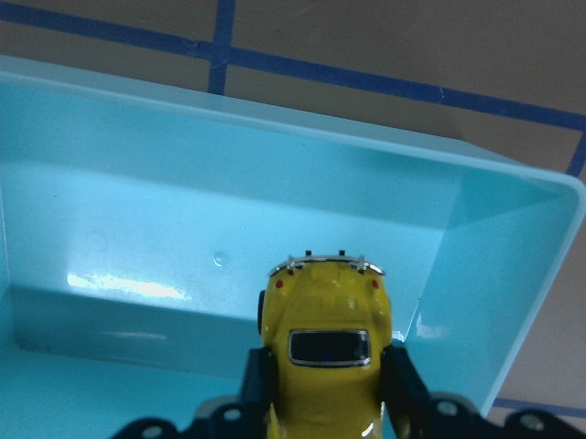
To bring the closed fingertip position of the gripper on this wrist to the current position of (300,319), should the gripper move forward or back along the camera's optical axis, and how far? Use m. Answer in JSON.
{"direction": "back", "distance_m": 0.026}

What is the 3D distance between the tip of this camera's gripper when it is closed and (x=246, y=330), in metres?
0.174

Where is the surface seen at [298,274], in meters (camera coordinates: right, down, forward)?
(0.001, 0.019, 0.143)

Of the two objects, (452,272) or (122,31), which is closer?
(122,31)

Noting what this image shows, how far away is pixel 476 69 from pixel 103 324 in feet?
1.029

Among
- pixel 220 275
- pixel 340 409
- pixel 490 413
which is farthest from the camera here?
pixel 490 413

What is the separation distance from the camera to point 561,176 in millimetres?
177

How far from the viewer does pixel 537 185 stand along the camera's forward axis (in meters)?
0.206

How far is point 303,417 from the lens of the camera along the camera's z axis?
0.110m

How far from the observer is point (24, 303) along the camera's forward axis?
314mm

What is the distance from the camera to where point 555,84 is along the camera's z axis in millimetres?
260

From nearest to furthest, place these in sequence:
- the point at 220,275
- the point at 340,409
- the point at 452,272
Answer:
the point at 340,409 → the point at 452,272 → the point at 220,275

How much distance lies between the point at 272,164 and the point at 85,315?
0.184 metres

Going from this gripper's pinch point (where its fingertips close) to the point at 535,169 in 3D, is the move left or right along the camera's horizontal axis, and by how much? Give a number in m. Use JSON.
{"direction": "right", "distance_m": 0.087}

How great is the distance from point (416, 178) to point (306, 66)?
101 mm

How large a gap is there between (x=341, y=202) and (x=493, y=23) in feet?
0.454

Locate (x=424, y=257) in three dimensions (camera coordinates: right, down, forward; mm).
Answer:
(92, 27, 303)

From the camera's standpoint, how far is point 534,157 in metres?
0.278

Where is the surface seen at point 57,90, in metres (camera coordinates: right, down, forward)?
(-0.089, -0.048, 0.159)

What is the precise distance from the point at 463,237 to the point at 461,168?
0.045m

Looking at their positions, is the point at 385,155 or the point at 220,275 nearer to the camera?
the point at 385,155

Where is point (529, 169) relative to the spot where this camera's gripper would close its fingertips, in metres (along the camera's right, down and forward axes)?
(0.085, -0.078, 0.015)

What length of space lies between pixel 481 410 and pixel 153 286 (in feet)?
0.741

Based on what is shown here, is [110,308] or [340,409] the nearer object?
[340,409]

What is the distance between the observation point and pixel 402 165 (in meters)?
0.276

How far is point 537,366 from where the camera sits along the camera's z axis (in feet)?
1.134

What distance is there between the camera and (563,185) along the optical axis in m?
0.181
